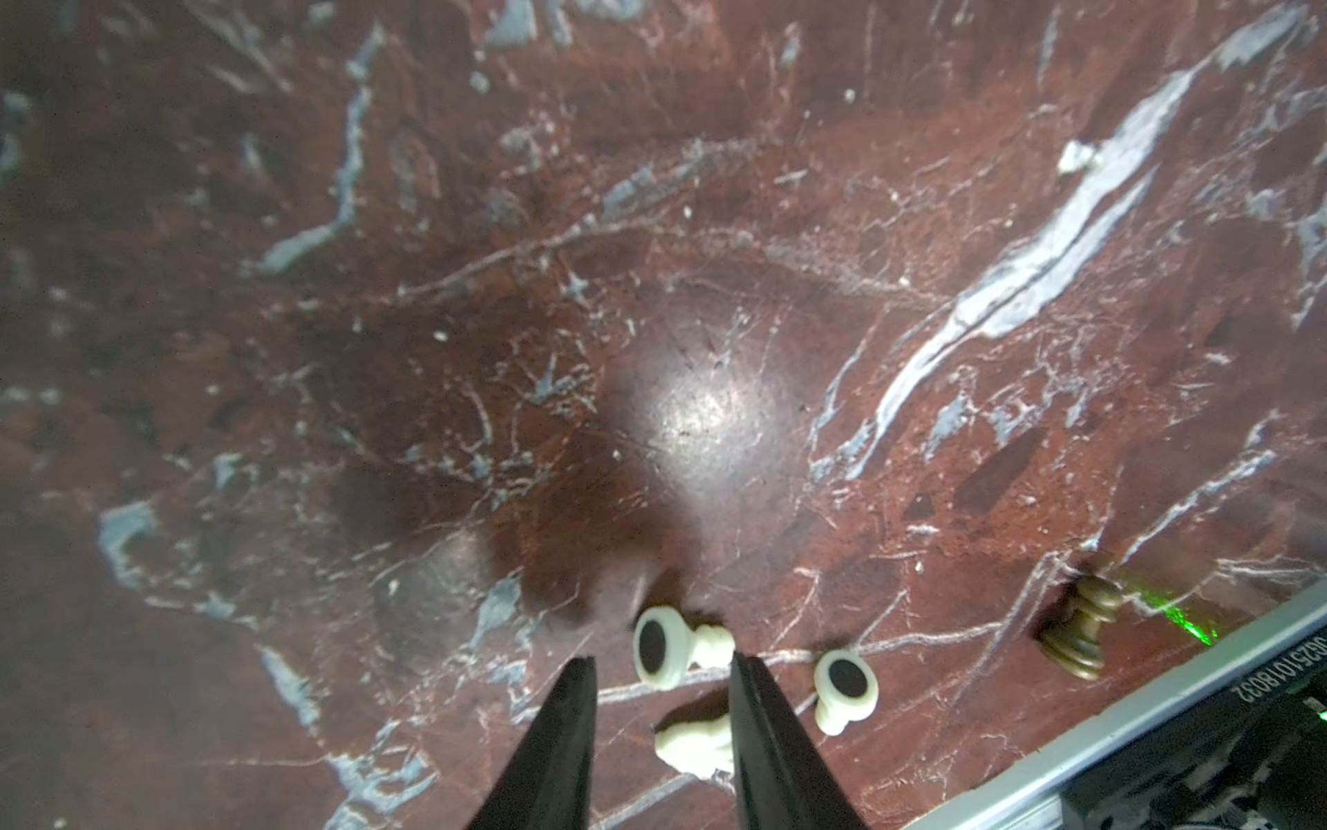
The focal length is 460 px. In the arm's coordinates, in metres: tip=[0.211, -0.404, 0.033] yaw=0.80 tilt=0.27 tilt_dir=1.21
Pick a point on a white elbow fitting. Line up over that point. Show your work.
White elbow fitting: pixel (670, 647)
Going straight down, the gripper lands at: (656, 654)
Gap right in the image ≈ 0.002 m
Gap up in the image ≈ 0.002 m
Image right, in the arm's axes = (cos(yaw), sin(yaw)) = (cos(0.80), sin(0.80)) = (0.697, 0.717)
Image up, in the arm's axes = (-sin(yaw), cos(yaw)) = (-0.717, 0.697)
Move = gap right * image right + gap up * image up = 0.002 * (0.697, 0.717) + 0.002 * (-0.717, 0.697) = (0.000, 0.003) m
Goal = tip + move = (0.211, -0.404) + (0.000, 0.003) = (0.211, -0.401) m
Distance to move = sqrt(0.000^2 + 0.003^2) = 0.003 m
Lined up to begin with (within 0.02 m)? 0.003 < 0.02, so yes
